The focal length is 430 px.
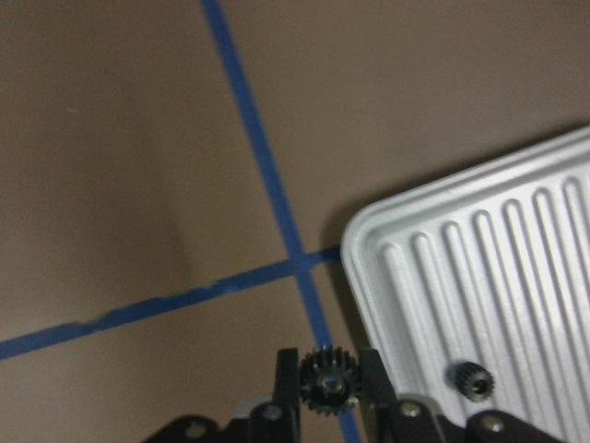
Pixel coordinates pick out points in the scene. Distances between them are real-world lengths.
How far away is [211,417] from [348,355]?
0.149 metres

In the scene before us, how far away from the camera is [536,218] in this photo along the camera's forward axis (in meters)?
0.262

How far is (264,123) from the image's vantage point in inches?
9.45

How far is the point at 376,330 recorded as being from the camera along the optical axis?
10.16 inches

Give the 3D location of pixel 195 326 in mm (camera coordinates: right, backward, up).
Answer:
(-59, -252, -61)

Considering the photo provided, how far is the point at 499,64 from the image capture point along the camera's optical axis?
25.0 cm

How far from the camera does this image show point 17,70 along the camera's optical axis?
0.734 feet

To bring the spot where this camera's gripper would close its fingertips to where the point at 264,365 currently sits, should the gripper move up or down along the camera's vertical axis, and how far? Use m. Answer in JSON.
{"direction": "down", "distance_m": 0.029}

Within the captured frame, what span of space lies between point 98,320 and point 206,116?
0.433 ft

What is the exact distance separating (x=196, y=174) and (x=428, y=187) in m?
0.132

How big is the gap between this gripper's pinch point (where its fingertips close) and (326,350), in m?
0.015

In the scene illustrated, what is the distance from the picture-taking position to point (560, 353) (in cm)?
27.6

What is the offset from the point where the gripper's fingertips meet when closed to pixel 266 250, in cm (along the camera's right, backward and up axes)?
(-2.9, -8.9, 4.2)

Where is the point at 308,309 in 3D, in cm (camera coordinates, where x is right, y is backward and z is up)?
(0.7, -25.6, -5.2)

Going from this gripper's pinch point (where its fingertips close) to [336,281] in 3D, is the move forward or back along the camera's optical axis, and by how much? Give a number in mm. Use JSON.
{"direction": "forward", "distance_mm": 95}

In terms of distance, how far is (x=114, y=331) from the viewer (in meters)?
0.247

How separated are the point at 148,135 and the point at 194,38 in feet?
0.189

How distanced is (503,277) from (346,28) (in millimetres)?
176

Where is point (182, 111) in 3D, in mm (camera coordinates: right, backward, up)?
(-62, -235, 61)

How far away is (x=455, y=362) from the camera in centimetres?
27.0

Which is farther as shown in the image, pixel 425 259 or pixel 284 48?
pixel 425 259

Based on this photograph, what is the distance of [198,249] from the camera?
246 millimetres

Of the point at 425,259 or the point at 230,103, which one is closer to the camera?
the point at 230,103

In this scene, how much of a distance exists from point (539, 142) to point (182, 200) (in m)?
0.214
